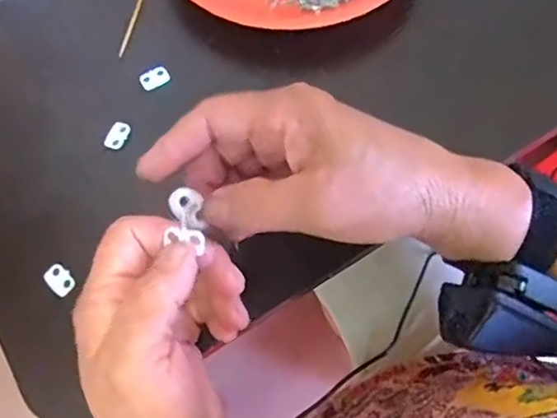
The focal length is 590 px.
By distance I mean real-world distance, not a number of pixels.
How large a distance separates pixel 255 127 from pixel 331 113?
34 millimetres

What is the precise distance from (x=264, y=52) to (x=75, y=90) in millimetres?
129

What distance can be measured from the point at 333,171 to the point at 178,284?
0.08 m

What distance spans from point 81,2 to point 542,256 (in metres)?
0.35

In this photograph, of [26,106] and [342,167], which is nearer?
[342,167]

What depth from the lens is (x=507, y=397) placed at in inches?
10.26

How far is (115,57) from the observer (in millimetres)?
399

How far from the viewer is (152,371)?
0.23 m

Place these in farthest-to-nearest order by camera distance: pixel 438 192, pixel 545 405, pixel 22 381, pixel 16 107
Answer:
pixel 16 107 → pixel 22 381 → pixel 438 192 → pixel 545 405

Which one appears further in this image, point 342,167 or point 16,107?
point 16,107

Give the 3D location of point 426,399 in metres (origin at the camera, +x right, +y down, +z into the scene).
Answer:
(0.084, 0.108, 0.333)

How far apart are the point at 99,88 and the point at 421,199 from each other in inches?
9.28

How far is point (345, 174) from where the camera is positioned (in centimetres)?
24.8

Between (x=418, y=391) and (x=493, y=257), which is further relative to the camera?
(x=418, y=391)

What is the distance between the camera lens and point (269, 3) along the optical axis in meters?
0.41

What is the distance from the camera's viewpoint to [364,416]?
354mm

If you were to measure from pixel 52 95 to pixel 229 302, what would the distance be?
20.1cm

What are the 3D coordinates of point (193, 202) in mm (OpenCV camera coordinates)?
(-40, -3, 276)

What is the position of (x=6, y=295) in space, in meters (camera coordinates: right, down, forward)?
(-0.157, 0.050, 0.339)

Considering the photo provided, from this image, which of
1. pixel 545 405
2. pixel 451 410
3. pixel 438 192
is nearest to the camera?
pixel 545 405

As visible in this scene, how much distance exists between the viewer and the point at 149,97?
1.278 feet

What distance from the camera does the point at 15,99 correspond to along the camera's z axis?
1.242ft

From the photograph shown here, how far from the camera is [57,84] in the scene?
0.39 meters
